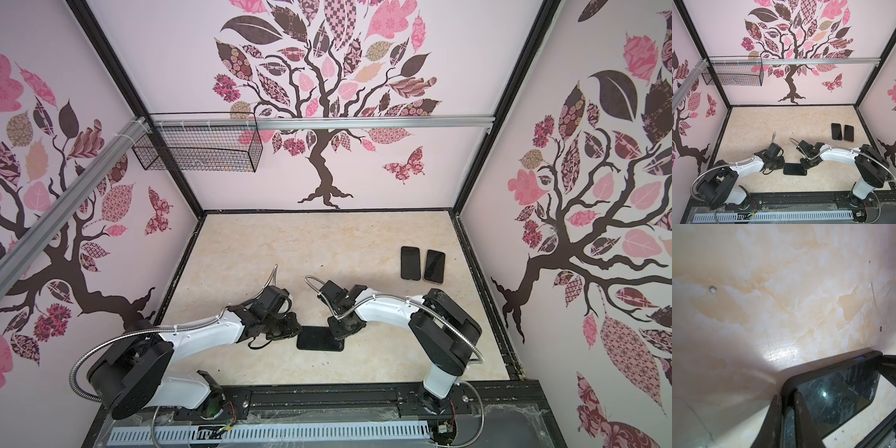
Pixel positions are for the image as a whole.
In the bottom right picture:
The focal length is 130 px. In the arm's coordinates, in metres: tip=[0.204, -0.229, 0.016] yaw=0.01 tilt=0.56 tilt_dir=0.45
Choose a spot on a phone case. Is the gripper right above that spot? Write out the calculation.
Phone case: pixel (814, 375)
Where the gripper would land: (785, 403)
Error right in the image: about 0.030 m
Error up in the image: about 0.013 m
Image right, in the arm's axes = (cos(yaw), sin(yaw)) = (cos(0.01), sin(0.01)) = (1.000, 0.010)
Image up, in the arm's axes = (-sin(yaw), cos(yaw)) = (-0.010, 1.000)
Move = error right * image right + error up * image up = 0.030 * (1.000, 0.010) + 0.013 * (-0.010, 1.000) = (0.030, 0.013) m
Target = tip + move = (0.204, -0.229) + (0.030, 0.013) = (0.234, -0.216) m
Length of the move = sqrt(0.030^2 + 0.013^2) = 0.033 m
Lined up (within 0.02 m)? 0.033 >= 0.02, so no
